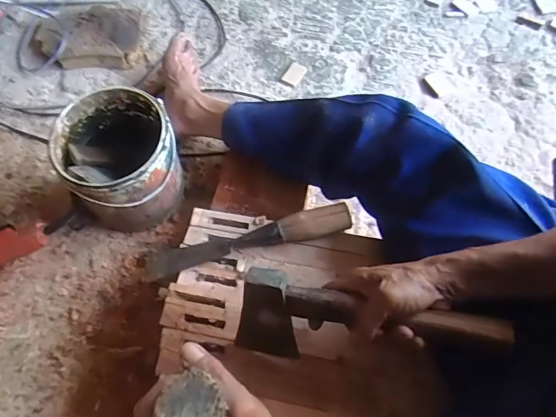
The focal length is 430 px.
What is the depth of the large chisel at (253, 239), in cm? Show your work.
Opposite edges: (146, 267), (350, 214)
Physical size: about 29.0 cm
Size in pixels = sqrt((350 - 146)^2 + (267 - 214)^2) = 211 px
Depth = focal length * physical size / size in pixels = 430 * 29.0 / 211 = 59.1 cm
